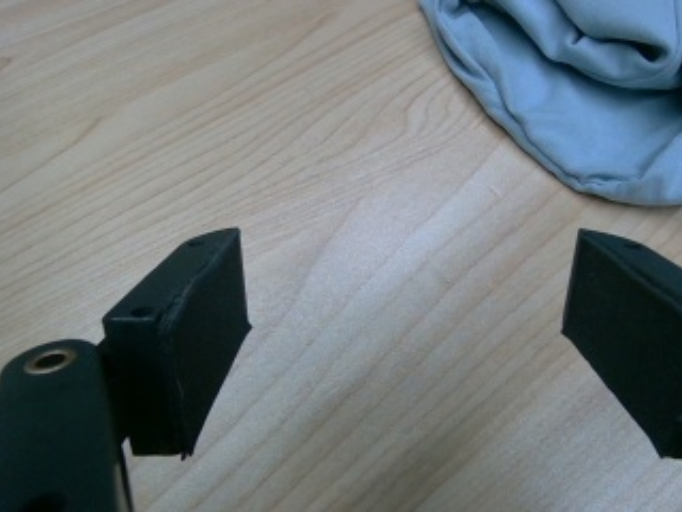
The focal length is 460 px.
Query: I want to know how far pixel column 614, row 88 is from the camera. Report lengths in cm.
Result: I'd say 17.5 cm.
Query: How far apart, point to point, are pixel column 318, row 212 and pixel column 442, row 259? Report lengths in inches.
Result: That's roughly 1.8 in.
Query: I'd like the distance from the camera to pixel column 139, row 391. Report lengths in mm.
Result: Close to 73 mm.
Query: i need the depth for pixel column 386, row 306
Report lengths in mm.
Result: Roughly 140 mm.
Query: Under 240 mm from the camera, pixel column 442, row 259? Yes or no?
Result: yes
